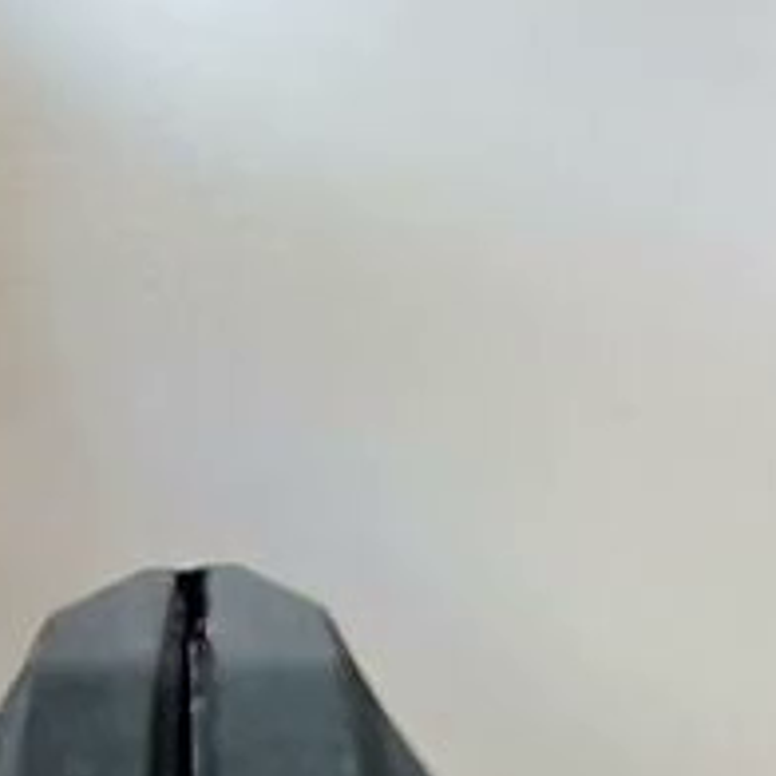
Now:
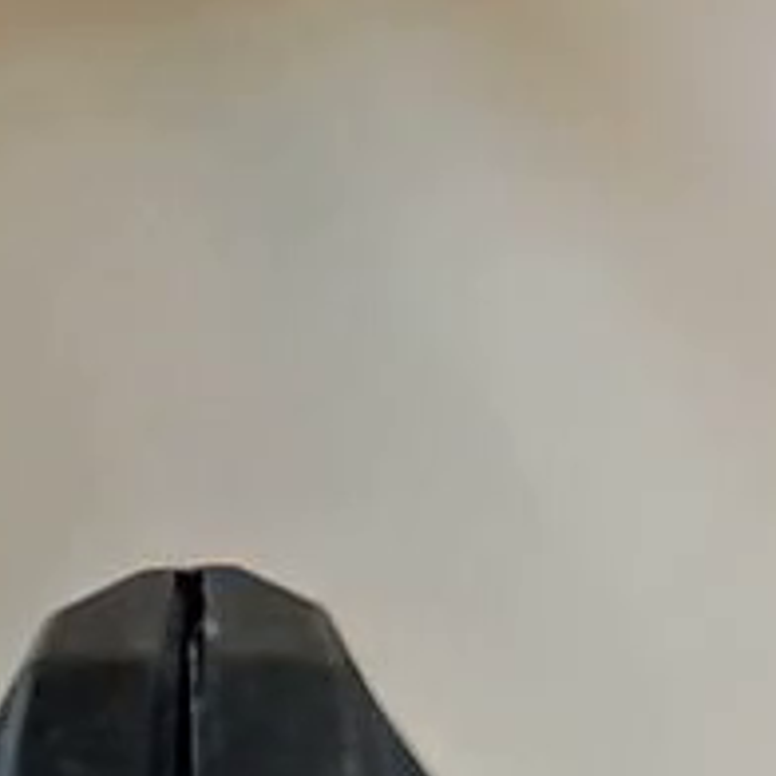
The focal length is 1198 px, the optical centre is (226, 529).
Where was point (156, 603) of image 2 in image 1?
on the gripper
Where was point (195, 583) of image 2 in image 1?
on the gripper
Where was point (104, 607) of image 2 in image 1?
on the gripper
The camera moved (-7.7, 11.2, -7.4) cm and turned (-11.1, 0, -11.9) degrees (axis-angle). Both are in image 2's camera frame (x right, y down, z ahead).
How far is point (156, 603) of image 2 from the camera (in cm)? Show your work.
In image 1: it moves with the camera, so can't triangulate
Depth ≈ 8.6 cm
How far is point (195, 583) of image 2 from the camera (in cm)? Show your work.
In image 1: it moves with the camera, so can't triangulate
Depth ≈ 9.3 cm
